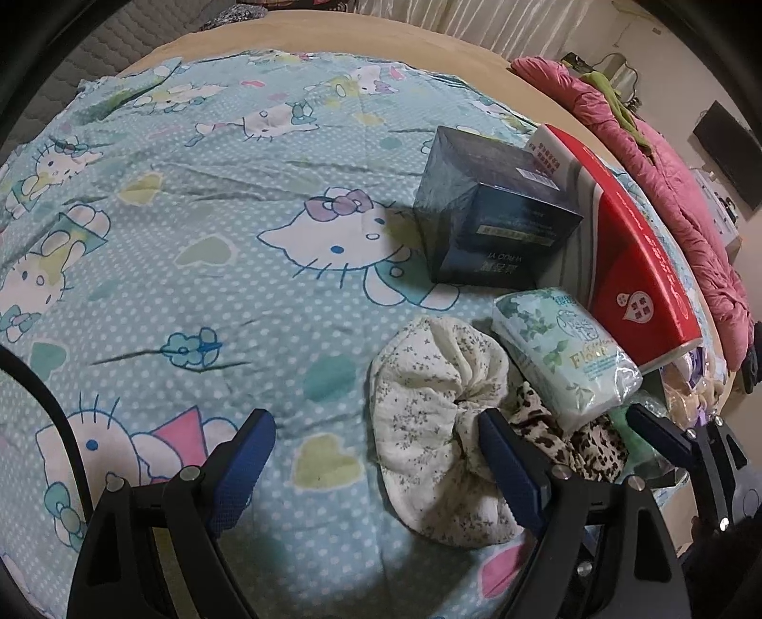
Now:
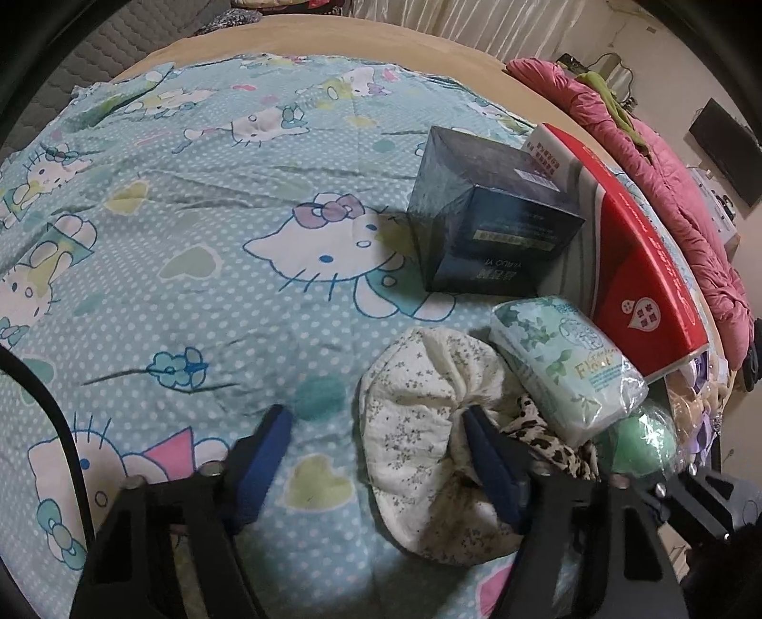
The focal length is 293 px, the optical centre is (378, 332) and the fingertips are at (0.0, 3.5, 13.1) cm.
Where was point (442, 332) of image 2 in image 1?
[448, 321]
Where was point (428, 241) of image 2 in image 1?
[434, 236]
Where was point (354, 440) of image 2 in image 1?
[364, 421]
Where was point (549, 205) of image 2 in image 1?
[549, 203]
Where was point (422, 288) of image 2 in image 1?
[428, 279]
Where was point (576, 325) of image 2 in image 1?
[572, 317]
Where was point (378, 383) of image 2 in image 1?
[387, 365]
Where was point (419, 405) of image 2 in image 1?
[426, 387]
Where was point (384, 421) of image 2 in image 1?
[393, 403]
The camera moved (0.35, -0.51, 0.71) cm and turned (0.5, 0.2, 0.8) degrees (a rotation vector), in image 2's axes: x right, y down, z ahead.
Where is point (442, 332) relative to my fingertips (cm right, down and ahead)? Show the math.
Same point in image 1: (448, 321)
Lens distortion: small
With the camera's turn undone = (448, 321) rotated by (-0.5, -0.2, -0.8) degrees = (447, 323)
Parallax in y = 323 - 332 = -9 px, too small to triangulate
Depth by eye ~ 12.6 cm
Right of the camera = (x - centre x) * depth / focal length = (442 - 378) * 12.6 / 293 = 2.8 cm
Down from the camera = (y - centre y) * depth / focal length = (332 - 332) * 12.6 / 293 = 0.0 cm
Offset = (right, down, depth) - fingertips = (2.8, 0.0, 12.6) - (0.0, 3.5, 13.1) = (2.8, -3.5, -0.5) cm
Between the fingers? no
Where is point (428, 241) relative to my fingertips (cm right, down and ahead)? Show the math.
Same point in image 1: (434, 236)
Lens distortion: small
With the camera's turn undone = (434, 236) rotated by (-0.5, -0.2, -0.8) degrees = (431, 238)
Parallax in x = 431 - 428 = 3 px, too small to triangulate
Depth by eye ~ 15.8 cm
Right of the camera ~ 2.9 cm
Down from the camera ~ -5.1 cm
Offset = (right, down, depth) - fingertips = (2.9, -5.1, 15.8) - (0.0, 3.5, 13.1) = (2.9, -8.6, 2.7) cm
Between the fingers? no
